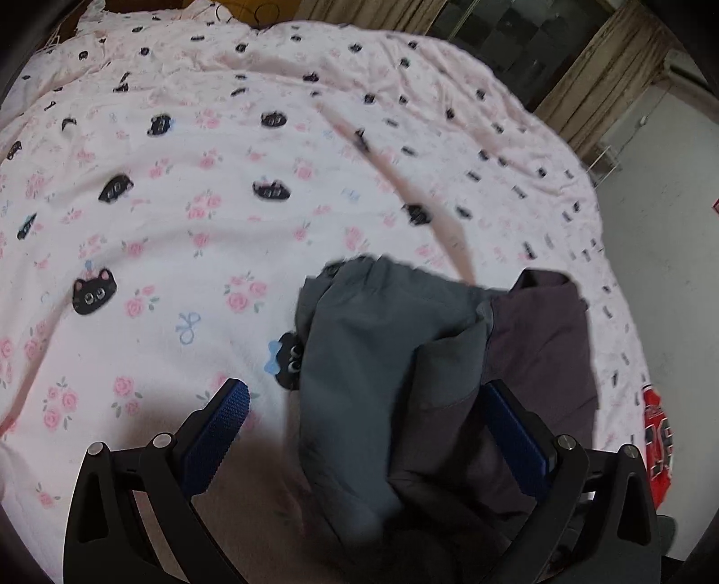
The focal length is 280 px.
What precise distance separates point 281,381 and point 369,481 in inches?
2.46

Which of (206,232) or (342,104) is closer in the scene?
(206,232)

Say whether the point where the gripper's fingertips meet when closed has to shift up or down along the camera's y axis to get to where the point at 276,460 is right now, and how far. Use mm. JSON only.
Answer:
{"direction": "down", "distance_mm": 34}

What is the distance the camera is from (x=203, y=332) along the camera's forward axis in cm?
12.0

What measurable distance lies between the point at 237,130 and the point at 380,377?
270mm

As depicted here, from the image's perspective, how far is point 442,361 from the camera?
0.098 m

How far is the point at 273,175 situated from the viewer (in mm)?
206

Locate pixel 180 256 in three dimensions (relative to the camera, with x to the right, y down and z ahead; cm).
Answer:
(-10.5, -2.8, 13.4)

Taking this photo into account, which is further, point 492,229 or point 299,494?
point 492,229

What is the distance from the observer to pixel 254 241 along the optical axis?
0.534ft

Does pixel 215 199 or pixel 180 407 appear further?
pixel 215 199

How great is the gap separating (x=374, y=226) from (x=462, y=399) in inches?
6.62

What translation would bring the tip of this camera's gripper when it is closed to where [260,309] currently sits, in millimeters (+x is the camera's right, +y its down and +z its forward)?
(-53, -32, 10)

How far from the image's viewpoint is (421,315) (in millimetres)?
112

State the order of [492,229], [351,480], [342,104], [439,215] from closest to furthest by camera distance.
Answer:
[351,480]
[439,215]
[492,229]
[342,104]

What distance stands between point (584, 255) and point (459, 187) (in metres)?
0.445

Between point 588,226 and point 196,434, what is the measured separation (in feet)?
3.090

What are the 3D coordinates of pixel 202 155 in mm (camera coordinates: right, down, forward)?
(-135, -128, 184)

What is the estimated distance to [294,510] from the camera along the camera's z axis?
0.093 metres

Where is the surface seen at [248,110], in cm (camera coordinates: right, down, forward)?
(-13.8, -23.9, 25.7)

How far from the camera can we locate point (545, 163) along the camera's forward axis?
56.0 centimetres

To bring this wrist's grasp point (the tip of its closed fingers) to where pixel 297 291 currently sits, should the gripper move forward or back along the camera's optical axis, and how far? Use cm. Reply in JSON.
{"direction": "forward", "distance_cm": 2.6}

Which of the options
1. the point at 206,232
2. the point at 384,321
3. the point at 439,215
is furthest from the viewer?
the point at 439,215

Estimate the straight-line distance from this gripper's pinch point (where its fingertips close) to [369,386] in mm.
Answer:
27

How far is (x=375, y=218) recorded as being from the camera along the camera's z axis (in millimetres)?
231

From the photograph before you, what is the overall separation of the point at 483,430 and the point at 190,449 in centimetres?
9.9

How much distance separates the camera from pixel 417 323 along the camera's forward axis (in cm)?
11.1
